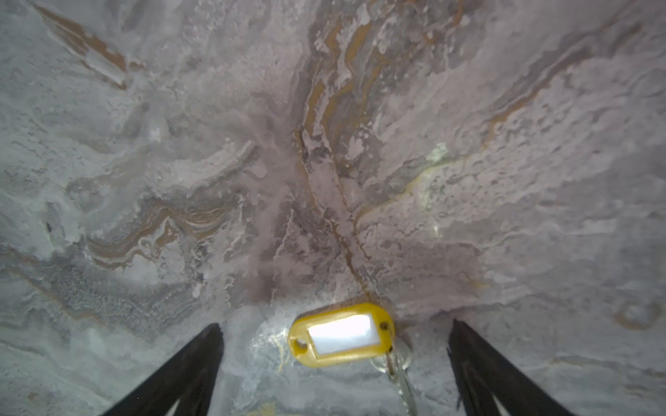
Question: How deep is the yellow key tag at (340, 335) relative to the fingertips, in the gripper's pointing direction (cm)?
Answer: 0.6

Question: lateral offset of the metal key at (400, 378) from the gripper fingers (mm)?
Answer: right: 30

